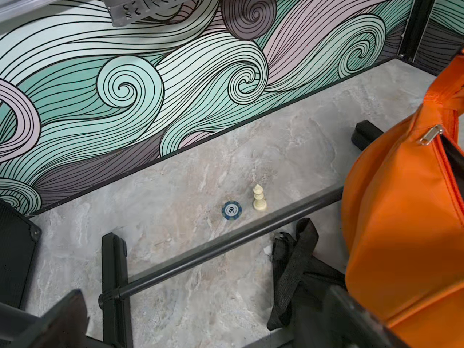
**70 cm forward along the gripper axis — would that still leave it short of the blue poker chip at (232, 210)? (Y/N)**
N

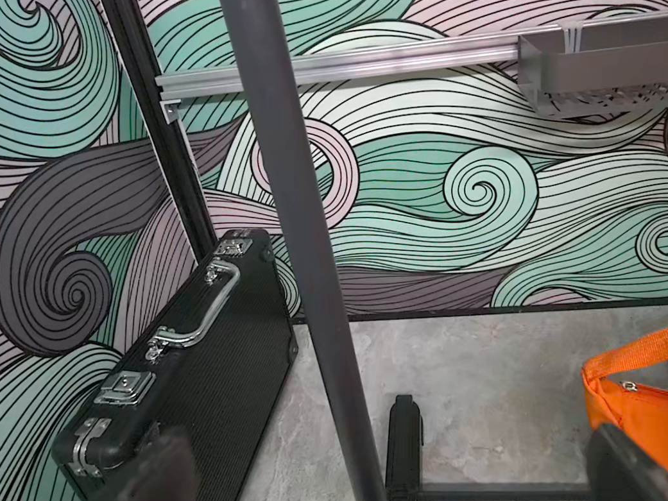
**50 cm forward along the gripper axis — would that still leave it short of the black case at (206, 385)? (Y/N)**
N

